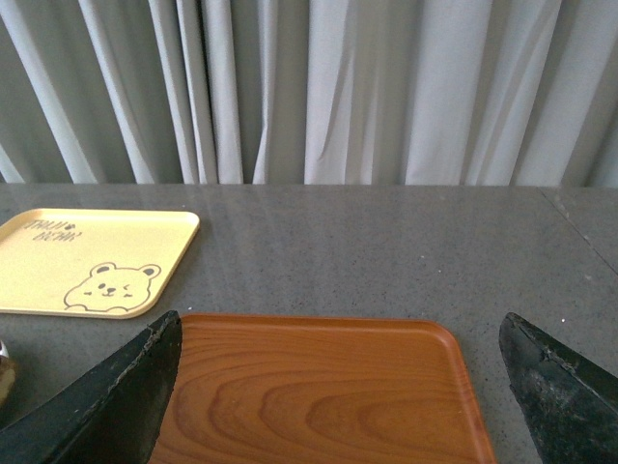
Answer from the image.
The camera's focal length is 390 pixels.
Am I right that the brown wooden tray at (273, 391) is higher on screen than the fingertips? No.
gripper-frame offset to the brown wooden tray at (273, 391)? Left 0.041 m; down 0.227 m; forward 0.156 m.
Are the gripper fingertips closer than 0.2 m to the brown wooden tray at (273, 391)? No.
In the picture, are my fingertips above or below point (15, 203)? Below.
